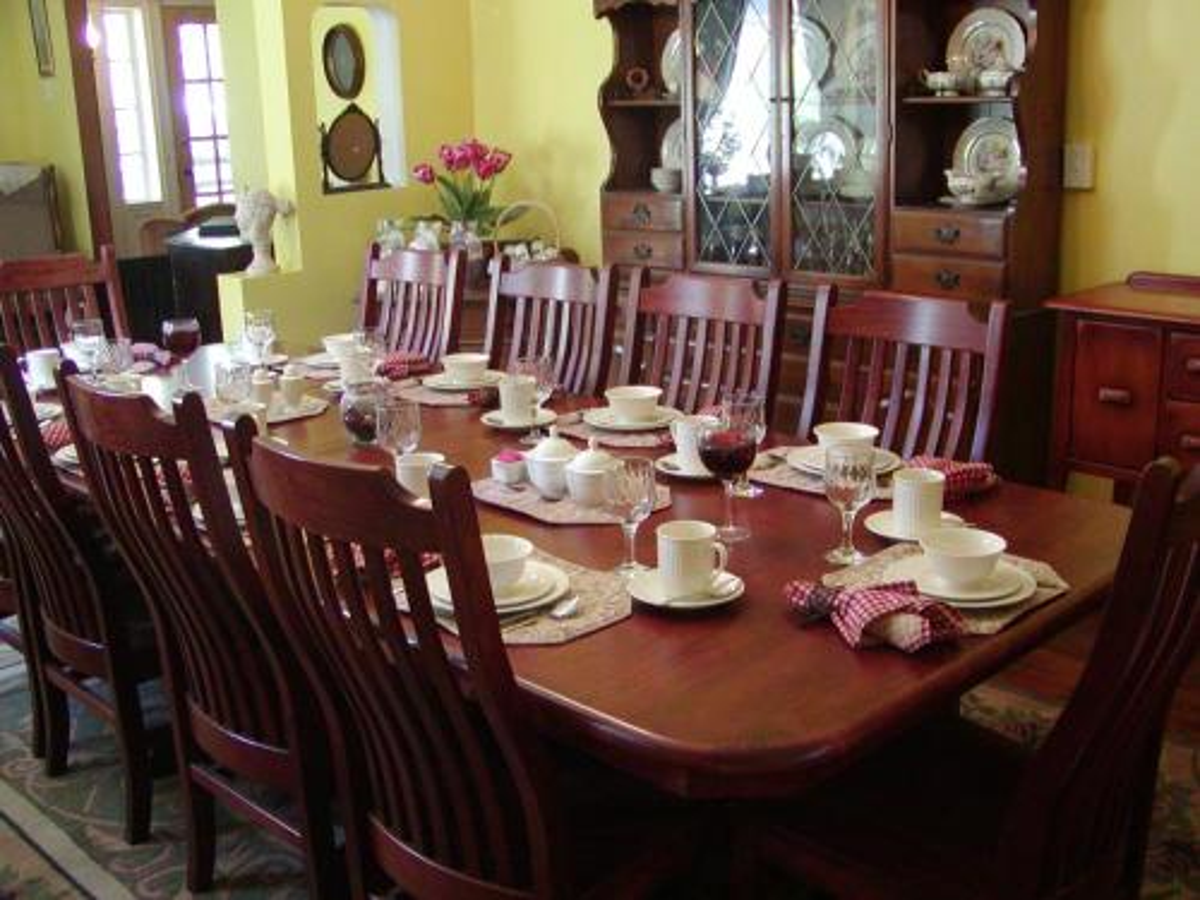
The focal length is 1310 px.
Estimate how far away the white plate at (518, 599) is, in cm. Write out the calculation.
Opposite edges: (429, 595), (570, 581)
Actual span ~ 17.5 cm
Apparent span = sqrt((570 - 429)**2 + (595 - 581)**2) = 142 px
Depth = focal length * actual span / apparent span = 1310 * 17.5 / 142 = 161.4 cm
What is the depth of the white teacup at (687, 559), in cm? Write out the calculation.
Opposite edges: (690, 519), (690, 598)
Actual span ~ 9.5 cm
Apparent span = 598 - 519 = 79 px
Depth = focal length * actual span / apparent span = 1310 * 9.5 / 79 = 157.5 cm
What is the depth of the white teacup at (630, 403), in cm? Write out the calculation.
Opposite edges: (605, 396), (661, 396)
Actual span ~ 10.6 cm
Apparent span = 661 - 605 = 56 px
Depth = focal length * actual span / apparent span = 1310 * 10.6 / 56 = 248.0 cm
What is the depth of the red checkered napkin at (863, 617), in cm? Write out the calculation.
Opposite edges: (791, 610), (956, 612)
Actual span ~ 18.4 cm
Apparent span = sqrt((956 - 791)**2 + (612 - 610)**2) = 165 px
Depth = focal length * actual span / apparent span = 1310 * 18.4 / 165 = 146.1 cm
